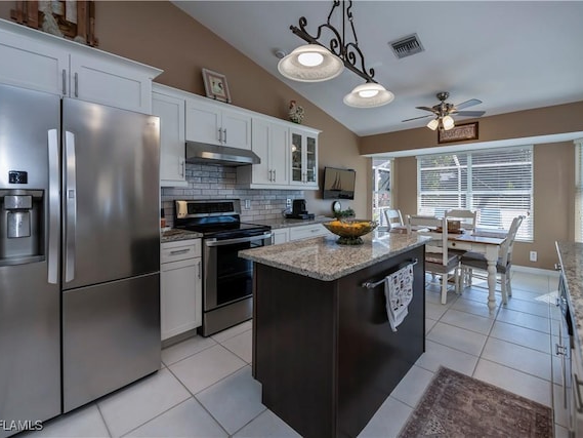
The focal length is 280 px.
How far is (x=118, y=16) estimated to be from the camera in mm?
2622

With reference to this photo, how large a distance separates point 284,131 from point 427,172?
11.4 feet

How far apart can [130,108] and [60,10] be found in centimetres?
101

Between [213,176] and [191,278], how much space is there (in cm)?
131

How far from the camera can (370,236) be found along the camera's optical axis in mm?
2356

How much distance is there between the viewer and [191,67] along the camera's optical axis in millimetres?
3163

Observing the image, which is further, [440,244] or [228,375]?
[440,244]

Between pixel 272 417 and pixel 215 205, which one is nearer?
pixel 272 417

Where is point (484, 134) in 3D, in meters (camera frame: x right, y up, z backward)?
(3.01, 1.31, -4.28)

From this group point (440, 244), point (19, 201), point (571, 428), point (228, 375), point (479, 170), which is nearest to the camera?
point (571, 428)

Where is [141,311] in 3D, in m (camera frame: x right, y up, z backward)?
(-1.03, -0.64, -1.97)

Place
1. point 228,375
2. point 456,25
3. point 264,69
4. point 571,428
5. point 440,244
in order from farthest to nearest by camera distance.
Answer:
point 264,69 → point 440,244 → point 456,25 → point 228,375 → point 571,428

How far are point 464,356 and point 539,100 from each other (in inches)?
141

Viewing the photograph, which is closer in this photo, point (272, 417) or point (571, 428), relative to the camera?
point (571, 428)

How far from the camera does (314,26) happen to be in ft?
9.60

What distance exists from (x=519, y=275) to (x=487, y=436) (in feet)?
12.8

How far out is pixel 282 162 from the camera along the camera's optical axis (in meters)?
3.77

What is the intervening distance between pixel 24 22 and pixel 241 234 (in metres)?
2.26

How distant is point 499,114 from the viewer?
4113 mm

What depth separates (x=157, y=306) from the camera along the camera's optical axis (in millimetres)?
2055

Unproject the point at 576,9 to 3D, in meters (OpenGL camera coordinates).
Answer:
(2.34, 1.71, -2.22)

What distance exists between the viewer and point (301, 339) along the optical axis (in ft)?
4.86

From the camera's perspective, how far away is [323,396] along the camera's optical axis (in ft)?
4.56
